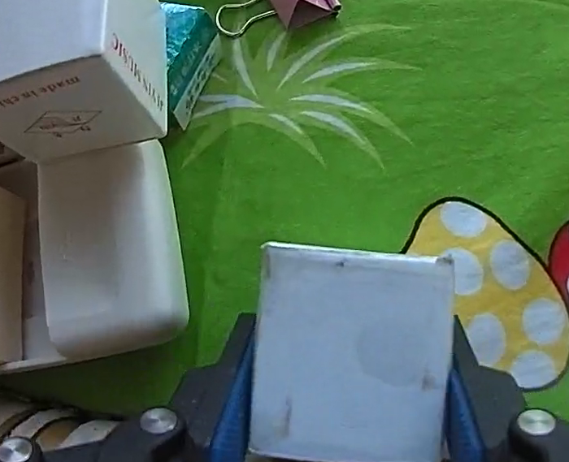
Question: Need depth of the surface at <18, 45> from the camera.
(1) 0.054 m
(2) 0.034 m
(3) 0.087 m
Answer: 3

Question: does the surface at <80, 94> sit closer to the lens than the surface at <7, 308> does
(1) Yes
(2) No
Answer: 1

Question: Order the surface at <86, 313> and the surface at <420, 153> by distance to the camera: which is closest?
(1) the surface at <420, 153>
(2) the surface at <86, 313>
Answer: 2

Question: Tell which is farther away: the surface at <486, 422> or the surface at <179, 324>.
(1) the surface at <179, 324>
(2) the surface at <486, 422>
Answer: 1

